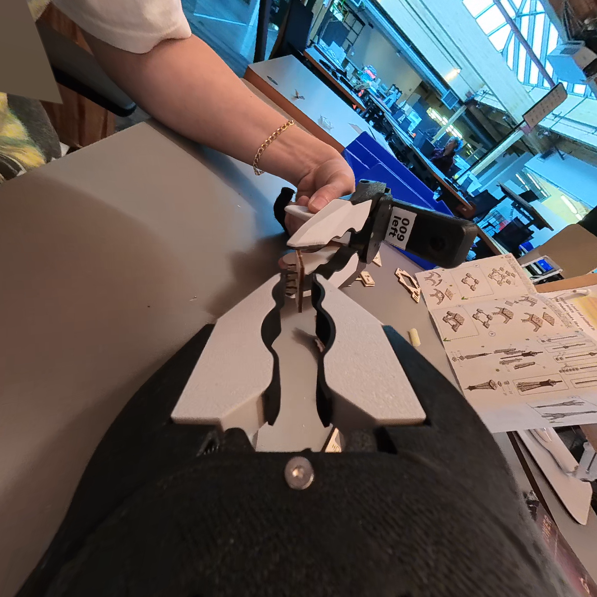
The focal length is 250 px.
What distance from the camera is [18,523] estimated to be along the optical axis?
9.3 cm

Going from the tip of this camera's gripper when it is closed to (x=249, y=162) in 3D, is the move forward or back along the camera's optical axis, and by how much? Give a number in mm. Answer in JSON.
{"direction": "forward", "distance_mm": 146}

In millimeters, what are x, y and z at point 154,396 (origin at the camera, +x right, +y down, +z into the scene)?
(-39, 27, 68)

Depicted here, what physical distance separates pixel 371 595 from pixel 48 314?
177 mm

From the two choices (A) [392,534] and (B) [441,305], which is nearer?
(A) [392,534]

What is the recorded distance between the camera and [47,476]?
0.338 feet

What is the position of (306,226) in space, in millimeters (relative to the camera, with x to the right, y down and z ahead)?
(5, -49, 170)

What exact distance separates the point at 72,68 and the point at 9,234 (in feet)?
1.024

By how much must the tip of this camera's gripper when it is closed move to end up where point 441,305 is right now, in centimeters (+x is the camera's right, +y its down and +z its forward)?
(25.3, 2.7, 29.0)

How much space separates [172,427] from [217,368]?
0.063 ft

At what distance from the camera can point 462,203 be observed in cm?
324.6

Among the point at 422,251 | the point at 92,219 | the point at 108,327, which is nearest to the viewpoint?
the point at 108,327

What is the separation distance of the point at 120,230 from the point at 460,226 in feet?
0.901

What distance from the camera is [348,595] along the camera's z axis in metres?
0.037

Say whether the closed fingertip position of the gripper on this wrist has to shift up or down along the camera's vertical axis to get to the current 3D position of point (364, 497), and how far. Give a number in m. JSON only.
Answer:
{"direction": "down", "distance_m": 0.051}

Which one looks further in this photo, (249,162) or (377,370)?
(249,162)

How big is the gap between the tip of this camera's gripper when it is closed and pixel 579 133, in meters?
7.853

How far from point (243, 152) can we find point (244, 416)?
0.303 meters

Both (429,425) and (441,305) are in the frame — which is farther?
(441,305)

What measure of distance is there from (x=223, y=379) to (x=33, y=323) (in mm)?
126

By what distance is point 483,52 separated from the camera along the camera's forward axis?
480.0 cm

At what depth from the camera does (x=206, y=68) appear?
258mm

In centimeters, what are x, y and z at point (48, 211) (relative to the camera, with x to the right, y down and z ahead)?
(-16.4, -5.7, 16.4)

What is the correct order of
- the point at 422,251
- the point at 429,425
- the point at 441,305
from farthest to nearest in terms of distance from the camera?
the point at 441,305, the point at 422,251, the point at 429,425

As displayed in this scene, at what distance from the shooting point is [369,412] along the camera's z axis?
0.064 m

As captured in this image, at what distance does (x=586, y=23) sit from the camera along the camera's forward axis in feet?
11.674

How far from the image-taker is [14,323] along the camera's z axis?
124 millimetres
